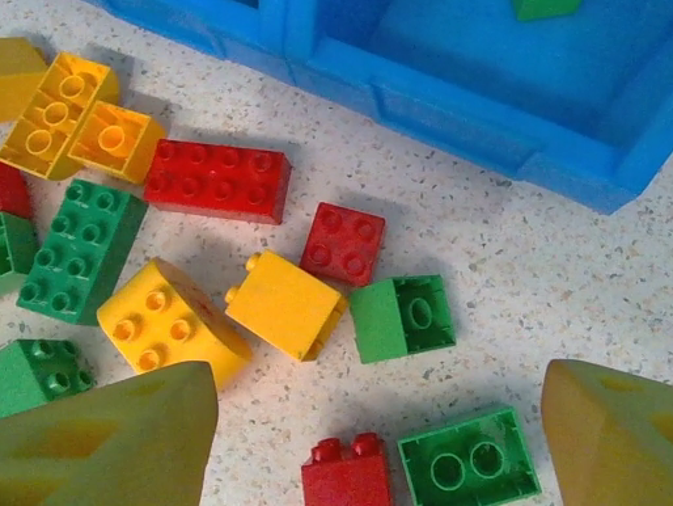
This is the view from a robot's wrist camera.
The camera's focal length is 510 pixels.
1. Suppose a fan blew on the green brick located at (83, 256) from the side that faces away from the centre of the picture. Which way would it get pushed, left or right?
Right.
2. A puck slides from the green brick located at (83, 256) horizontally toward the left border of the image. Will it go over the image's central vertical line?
No.
